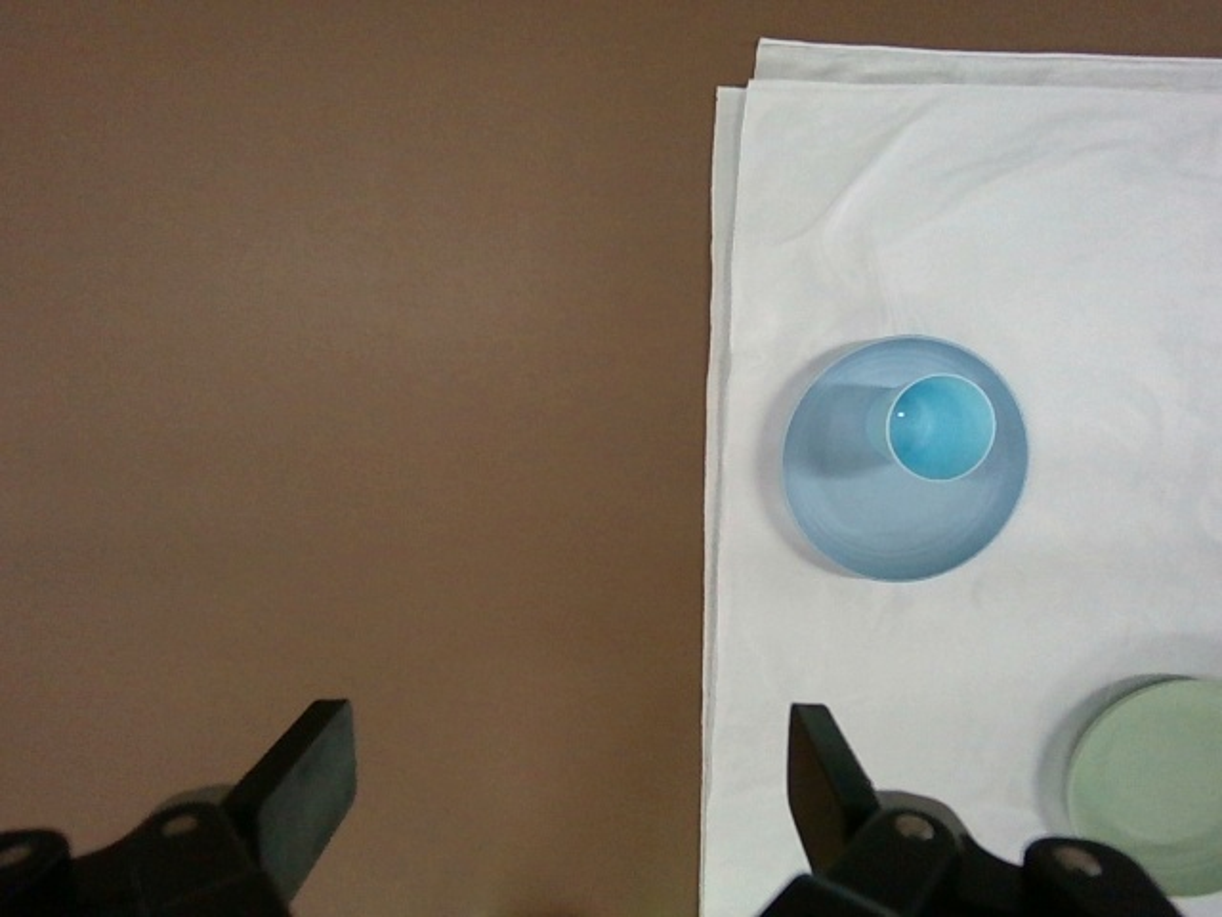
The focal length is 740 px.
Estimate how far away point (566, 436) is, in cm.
61.3
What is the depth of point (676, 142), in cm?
57.9
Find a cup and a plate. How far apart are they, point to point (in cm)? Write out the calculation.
Cup: at (940, 426), depth ≈ 58.3 cm
Plate: at (850, 505), depth ≈ 61.0 cm
Gap in the image plane ≈ 8.9 cm
Depth gap = 61.0 − 58.3 = 2.7 cm
Distance = √(gap in the image plane² + depth gap²) = √(8.9² + 2.7²) = 9.3 cm
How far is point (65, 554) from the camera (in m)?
0.633
